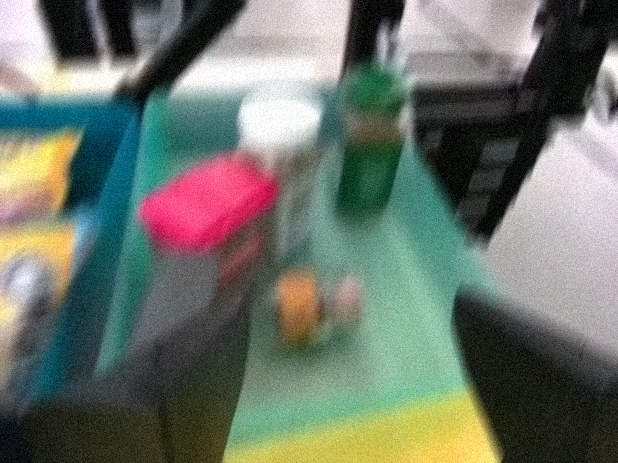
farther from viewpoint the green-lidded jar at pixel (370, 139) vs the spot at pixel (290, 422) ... The green-lidded jar at pixel (370, 139)
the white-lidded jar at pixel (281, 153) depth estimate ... 9.1 in
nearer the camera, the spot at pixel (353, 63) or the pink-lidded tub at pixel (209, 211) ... The pink-lidded tub at pixel (209, 211)
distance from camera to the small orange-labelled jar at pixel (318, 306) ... 9.3 in
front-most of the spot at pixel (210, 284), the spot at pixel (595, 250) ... The spot at pixel (210, 284)
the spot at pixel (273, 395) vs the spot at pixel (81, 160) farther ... The spot at pixel (81, 160)
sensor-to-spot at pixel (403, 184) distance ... 12.0 in
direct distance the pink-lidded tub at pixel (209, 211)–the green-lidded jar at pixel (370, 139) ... 4.9 in
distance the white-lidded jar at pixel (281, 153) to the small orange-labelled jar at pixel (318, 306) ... 3.5 in
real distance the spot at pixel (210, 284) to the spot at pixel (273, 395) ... 3.4 in
